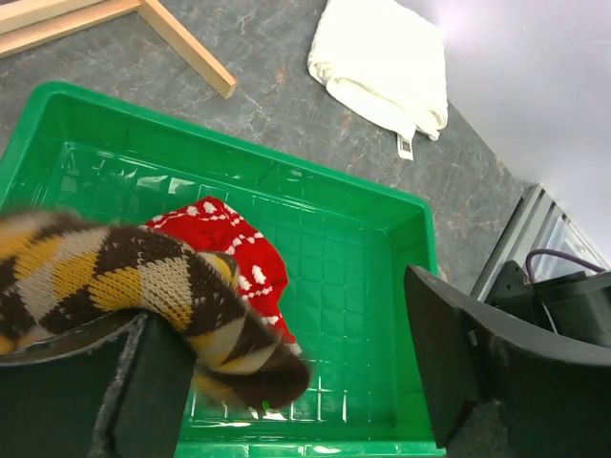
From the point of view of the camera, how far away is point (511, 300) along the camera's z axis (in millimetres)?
458

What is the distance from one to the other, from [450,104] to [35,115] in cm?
57.8

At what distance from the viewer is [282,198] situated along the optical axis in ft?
1.287

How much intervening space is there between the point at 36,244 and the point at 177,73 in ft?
1.168

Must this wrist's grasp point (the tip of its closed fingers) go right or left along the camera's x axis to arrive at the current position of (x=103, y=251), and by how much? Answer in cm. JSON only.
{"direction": "left", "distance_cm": 5.0}

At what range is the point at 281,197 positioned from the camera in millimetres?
391

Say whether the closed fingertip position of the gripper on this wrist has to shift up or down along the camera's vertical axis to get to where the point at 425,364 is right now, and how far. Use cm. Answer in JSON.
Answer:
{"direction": "down", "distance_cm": 2.6}

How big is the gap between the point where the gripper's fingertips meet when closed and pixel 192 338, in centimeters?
5.7

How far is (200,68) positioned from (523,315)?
0.458 metres

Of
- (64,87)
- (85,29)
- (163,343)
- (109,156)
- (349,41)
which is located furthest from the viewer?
(349,41)

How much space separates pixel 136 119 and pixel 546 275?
59.7 cm

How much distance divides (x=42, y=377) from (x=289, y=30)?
1.757 feet

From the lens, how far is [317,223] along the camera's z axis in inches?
16.00

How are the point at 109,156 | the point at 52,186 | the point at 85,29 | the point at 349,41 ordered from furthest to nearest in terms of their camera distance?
the point at 349,41 → the point at 85,29 → the point at 109,156 → the point at 52,186

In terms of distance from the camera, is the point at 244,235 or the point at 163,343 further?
the point at 244,235

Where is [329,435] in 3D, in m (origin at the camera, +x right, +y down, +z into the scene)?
(0.017, 0.183, 0.331)

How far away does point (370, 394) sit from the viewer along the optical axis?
14.32 inches

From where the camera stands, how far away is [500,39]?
571mm

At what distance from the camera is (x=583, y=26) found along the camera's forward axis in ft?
1.661

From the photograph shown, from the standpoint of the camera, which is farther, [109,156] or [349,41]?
[349,41]

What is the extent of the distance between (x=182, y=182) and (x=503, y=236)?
0.473 meters

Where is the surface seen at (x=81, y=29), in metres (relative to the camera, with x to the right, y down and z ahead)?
(-0.224, -0.197, 0.362)

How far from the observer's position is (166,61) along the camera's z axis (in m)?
0.397

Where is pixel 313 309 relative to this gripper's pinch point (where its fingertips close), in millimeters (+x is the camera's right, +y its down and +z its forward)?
(4, 60, 219)

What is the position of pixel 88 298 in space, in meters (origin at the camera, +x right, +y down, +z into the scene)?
(-0.055, 0.017, 0.091)

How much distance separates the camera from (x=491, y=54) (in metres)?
0.590

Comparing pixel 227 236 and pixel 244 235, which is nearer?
pixel 227 236
